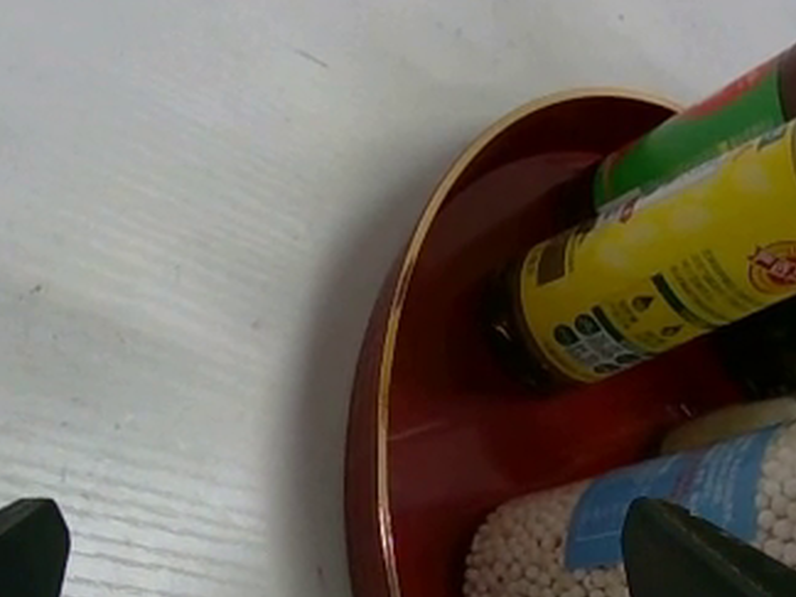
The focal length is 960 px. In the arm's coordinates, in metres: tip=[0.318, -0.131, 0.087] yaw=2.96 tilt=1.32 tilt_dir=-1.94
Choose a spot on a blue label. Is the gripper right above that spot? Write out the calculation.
Blue label: at (713, 485)
Spot straight below the gripper: (139, 594)
Error right in the image ≈ 0.085 m
Error up in the image ≈ 0.019 m
Image right, in the arm's axes = (cos(yaw), sin(yaw)) = (cos(2.96), sin(2.96)) = (-0.984, 0.181)
Image up, in the arm's axes = (-sin(yaw), cos(yaw)) = (-0.181, -0.984)
Move = error right · image right + error up · image up = 0.085 · (-0.984, 0.181) + 0.019 · (-0.181, -0.984) = (-0.087, -0.003) m
Goal = tip + move = (0.318, -0.131) + (-0.087, -0.003) = (0.231, -0.134) m
Distance to move = √((-0.087)² + (-0.003)²) = 0.087 m
Lined up (within 0.02 m)? 0.087 ≥ 0.02, so no
